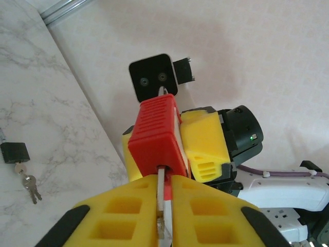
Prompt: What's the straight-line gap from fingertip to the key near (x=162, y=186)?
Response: 1.7 cm.

